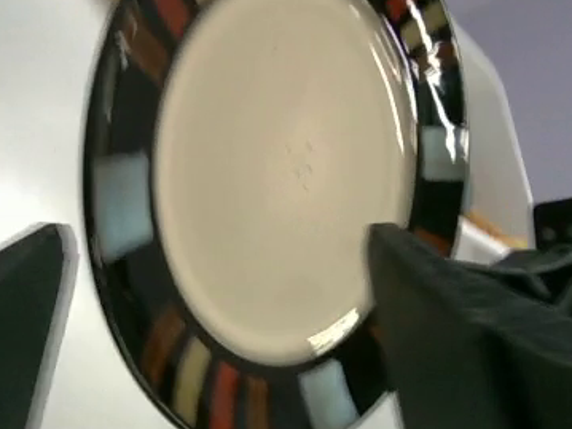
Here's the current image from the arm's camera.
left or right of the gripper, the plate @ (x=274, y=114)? Hmm, right.
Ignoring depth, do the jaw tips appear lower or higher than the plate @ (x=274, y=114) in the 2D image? In the 2D image, the jaw tips appear lower than the plate @ (x=274, y=114).
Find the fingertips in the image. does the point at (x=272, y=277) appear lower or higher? In the image, the point at (x=272, y=277) appears lower than the fingertips.
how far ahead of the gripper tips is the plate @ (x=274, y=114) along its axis About 3.5 in, forward only.
